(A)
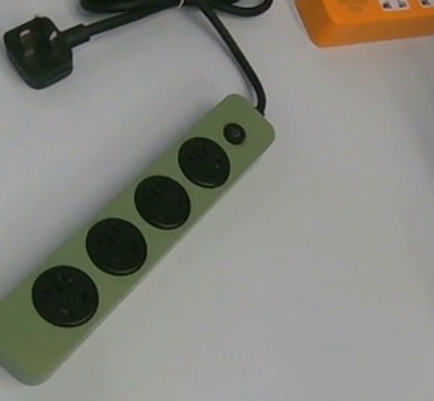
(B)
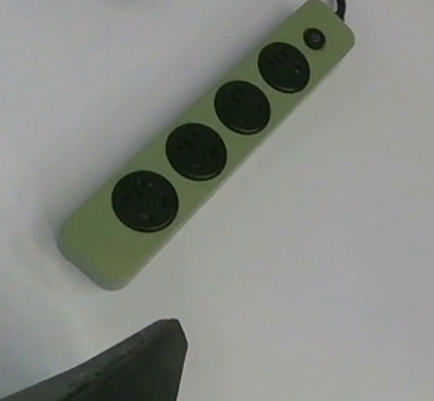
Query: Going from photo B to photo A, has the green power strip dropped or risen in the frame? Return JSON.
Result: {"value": "dropped"}
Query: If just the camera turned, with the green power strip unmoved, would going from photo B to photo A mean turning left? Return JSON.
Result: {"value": "no"}
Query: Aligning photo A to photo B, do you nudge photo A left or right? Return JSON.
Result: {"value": "right"}
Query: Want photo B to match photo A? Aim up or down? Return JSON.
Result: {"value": "up"}
